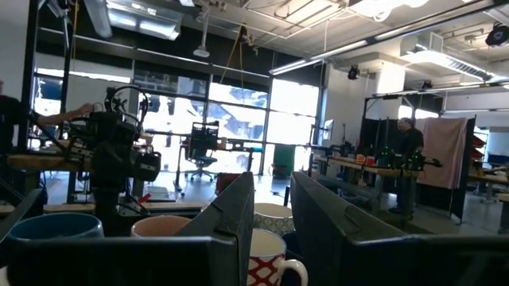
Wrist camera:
remaining stroke from fingertips to the patterned mug at pixel column 269, row 264: 5.0 inches.
the patterned mug at pixel column 269, row 264 vert. offset from the gripper axis, wrist cam: 6.8 inches down.
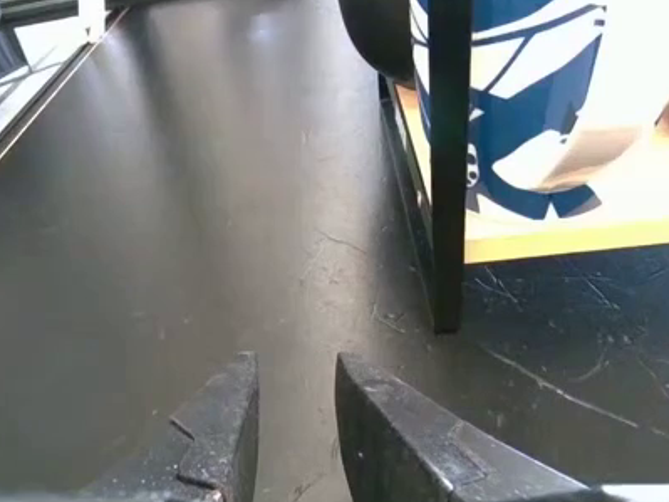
remaining stroke from fingertips to the blue-and-white mug: 2.3 inches.
the blue-and-white mug vert. offset from the gripper axis, wrist cam: 2.6 inches up.
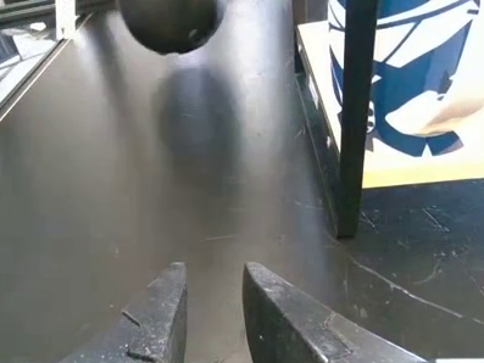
remaining stroke from fingertips to the blue-and-white mug at pixel column 451, row 43: 2.2 inches.
the blue-and-white mug at pixel column 451, row 43 vert. offset from the gripper axis, wrist cam: 2.6 inches up.
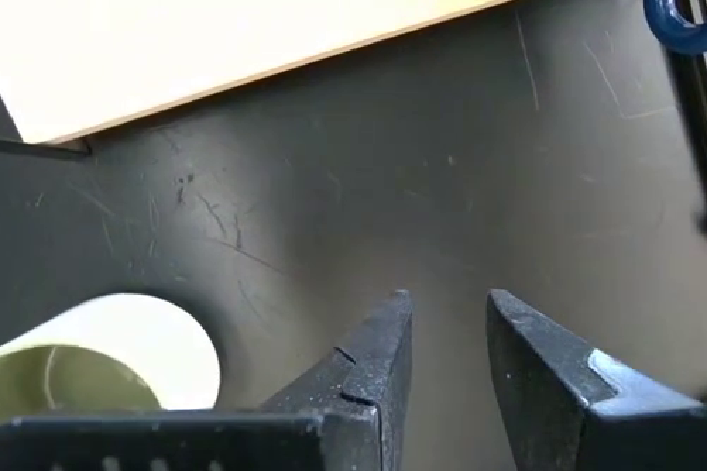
remaining stroke from fingertips to the cup: 2.7 inches.
the cup vert. offset from the gripper axis, wrist cam: 2.3 inches down.
